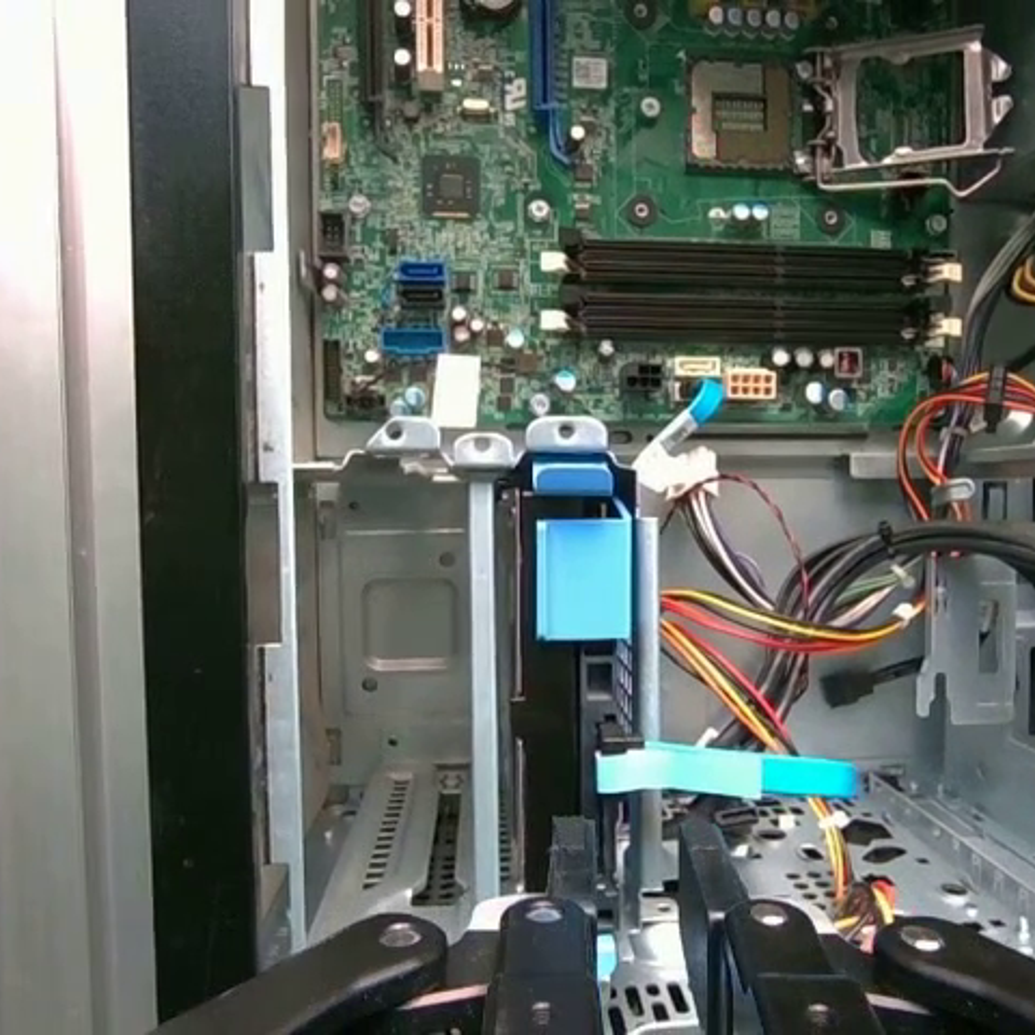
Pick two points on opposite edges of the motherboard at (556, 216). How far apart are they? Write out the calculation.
Actual size ~ 24.1 cm
Edges: (318, 216), (949, 216)
Size in pixels = 949 - 318 = 631 px
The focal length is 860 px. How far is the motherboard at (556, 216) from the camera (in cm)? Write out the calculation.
Depth = focal length * actual size / size in pixels = 860 * 24.1 / 631 = 32.8 cm
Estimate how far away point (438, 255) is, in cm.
31.2
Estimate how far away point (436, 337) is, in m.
0.311
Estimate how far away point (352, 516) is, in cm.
32.8
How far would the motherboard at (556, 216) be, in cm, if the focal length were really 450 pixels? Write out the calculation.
Depth = focal length * actual size / size in pixels = 450 * 24.1 / 631 = 17.2 cm
